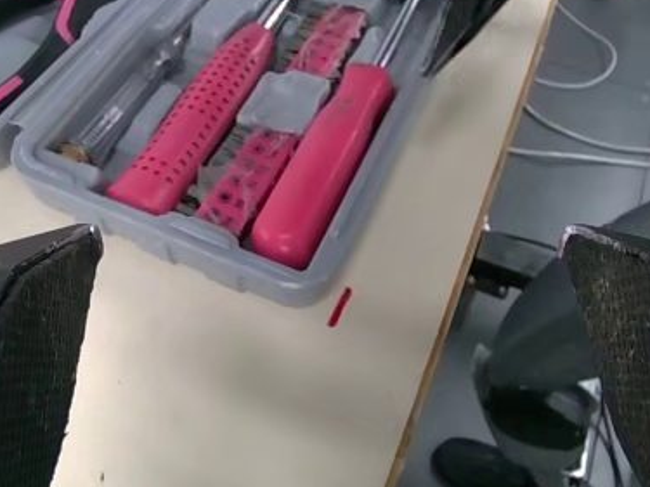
Question: Camera-to-pixel x=411, y=210 range? [inches]
Answer: 10 in

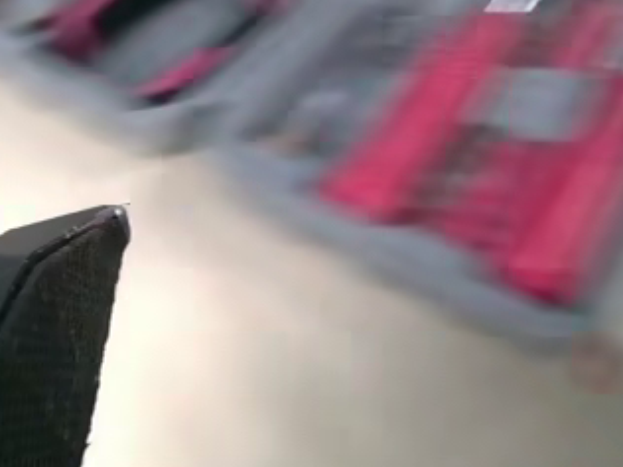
Question: Camera-to-pixel x=507, y=83 range? [inches]
Answer: 9 in

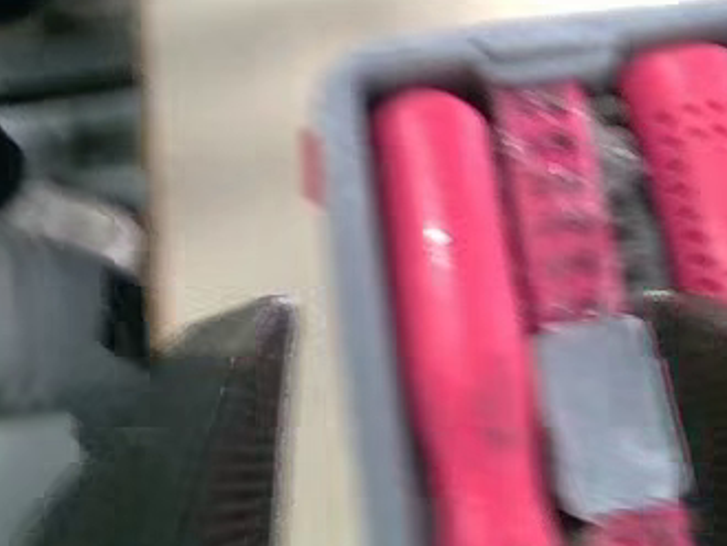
Question: Camera-to-pixel x=692, y=71 range? [inches]
Answer: 6 in

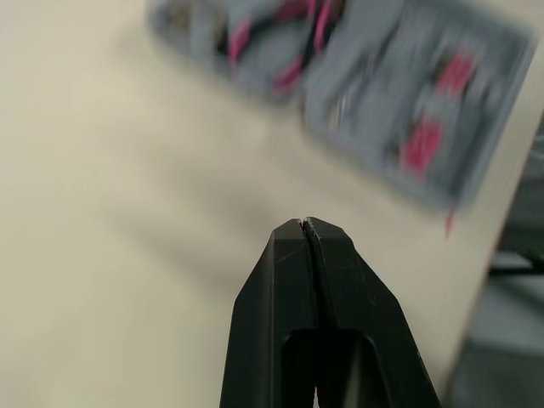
Question: Camera-to-pixel x=171, y=44 range? [inches]
Answer: 9 in

